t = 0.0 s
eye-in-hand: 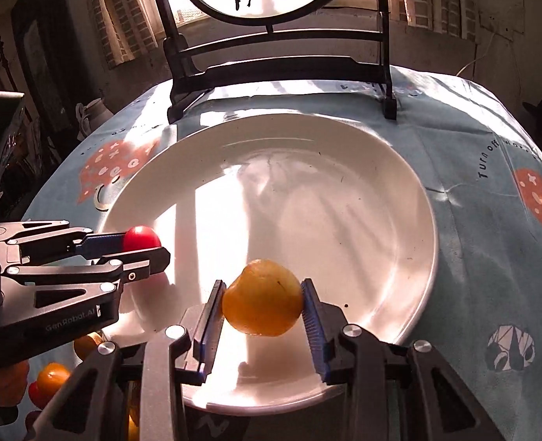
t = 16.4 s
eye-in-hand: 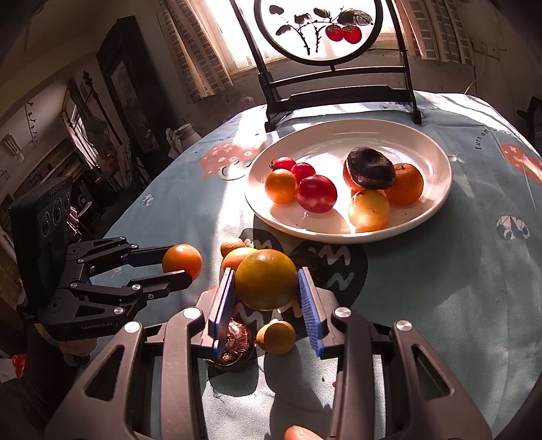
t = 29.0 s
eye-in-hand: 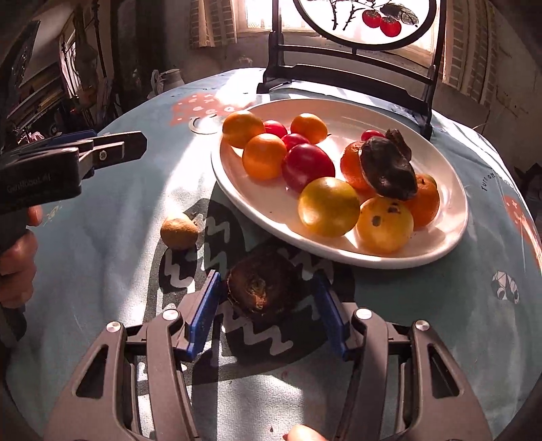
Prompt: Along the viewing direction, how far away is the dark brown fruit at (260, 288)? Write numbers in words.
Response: Eleven centimetres.

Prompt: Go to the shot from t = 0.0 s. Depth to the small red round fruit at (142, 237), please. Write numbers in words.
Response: Fifteen centimetres.

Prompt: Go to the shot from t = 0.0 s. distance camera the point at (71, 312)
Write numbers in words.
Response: Six centimetres.

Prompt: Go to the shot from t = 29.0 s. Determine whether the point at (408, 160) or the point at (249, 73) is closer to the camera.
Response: The point at (408, 160).

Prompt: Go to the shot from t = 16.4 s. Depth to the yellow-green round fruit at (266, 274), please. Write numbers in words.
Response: Eleven centimetres.

